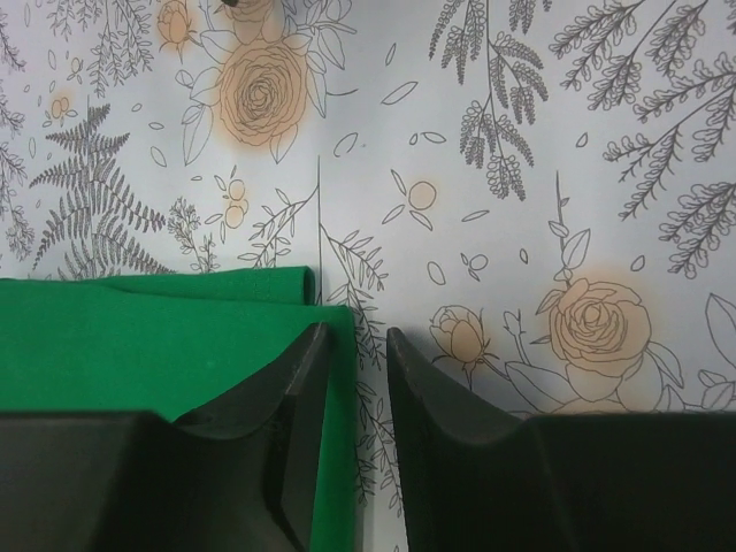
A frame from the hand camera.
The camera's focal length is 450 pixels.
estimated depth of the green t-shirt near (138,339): 0.17 m.
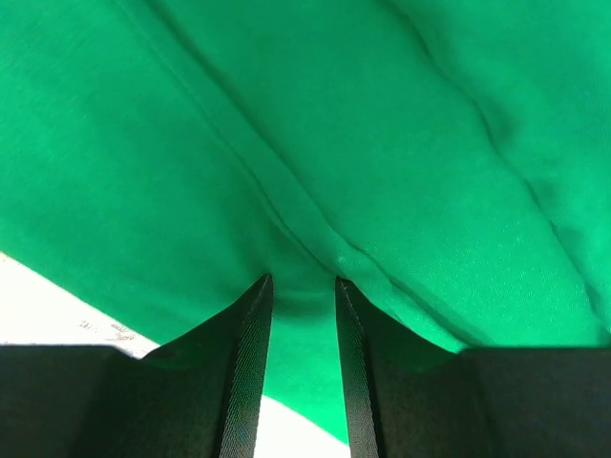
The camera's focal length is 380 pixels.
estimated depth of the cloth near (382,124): 0.11 m.
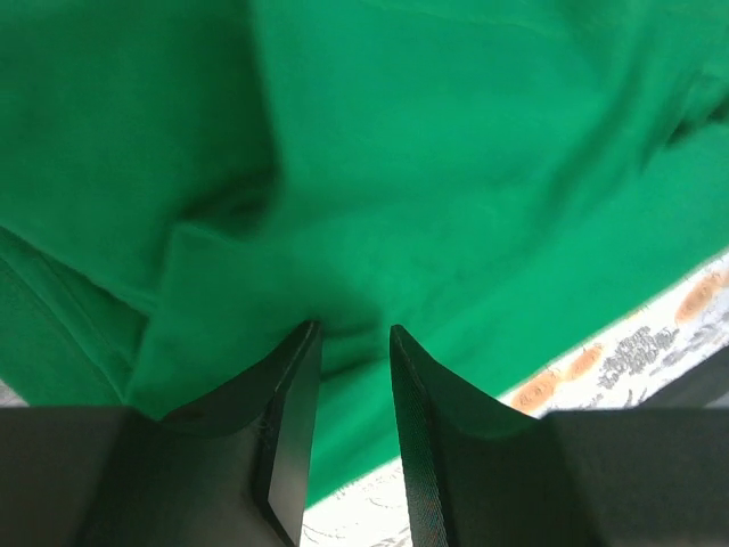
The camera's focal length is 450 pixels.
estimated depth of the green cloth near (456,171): 0.13 m.
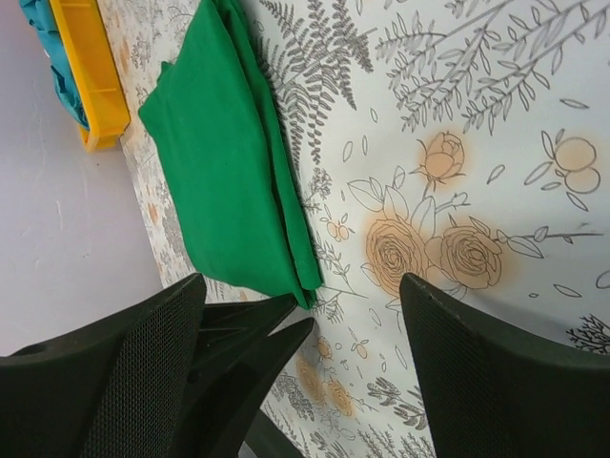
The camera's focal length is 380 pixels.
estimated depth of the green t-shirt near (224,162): 0.26 m.
